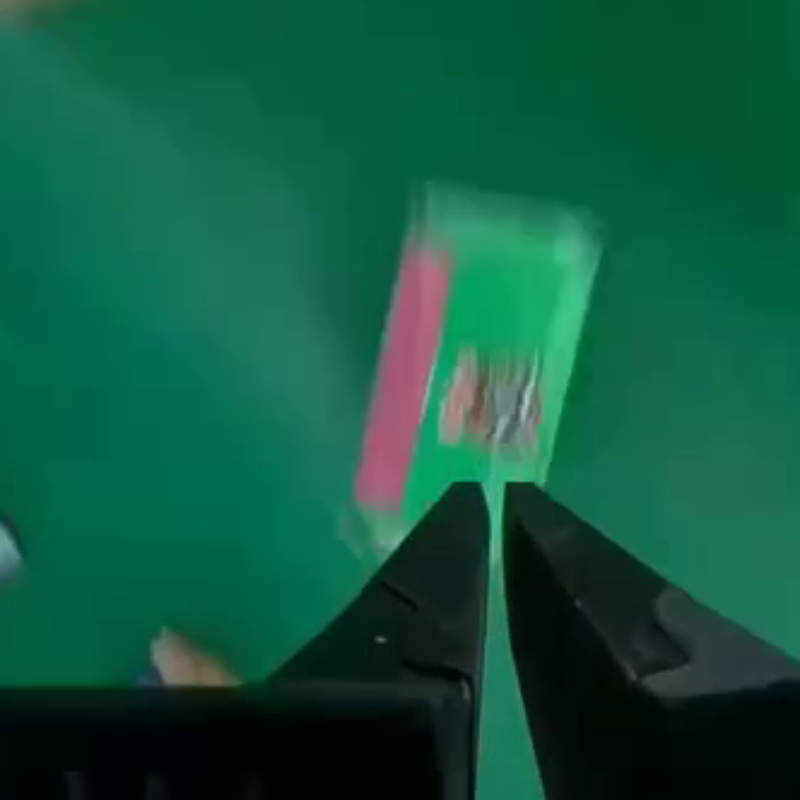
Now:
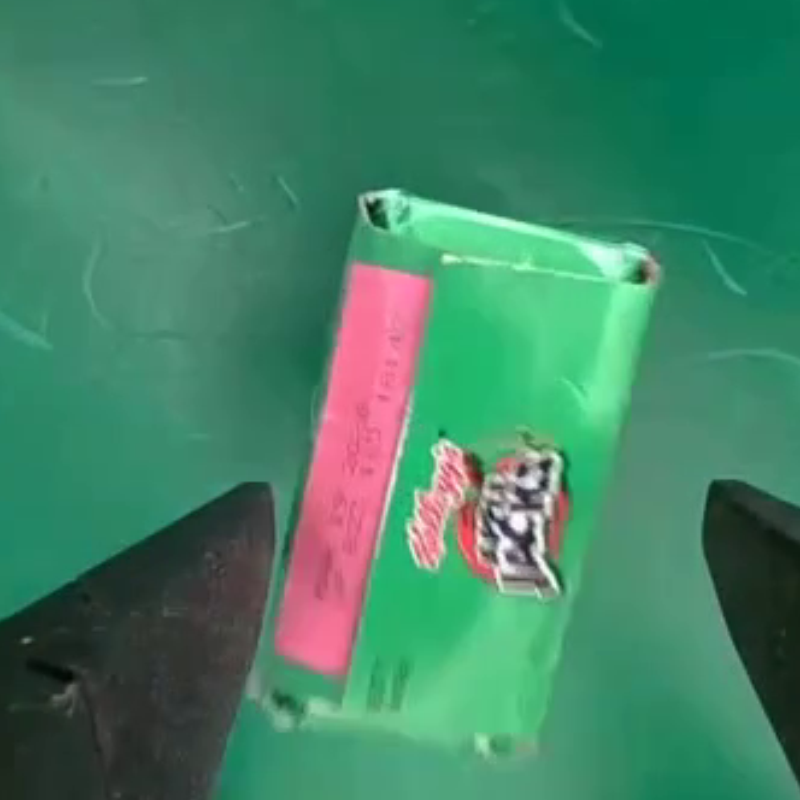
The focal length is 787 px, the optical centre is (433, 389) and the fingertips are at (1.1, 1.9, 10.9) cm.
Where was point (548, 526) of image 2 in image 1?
[528, 419]
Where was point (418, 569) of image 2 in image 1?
[443, 446]
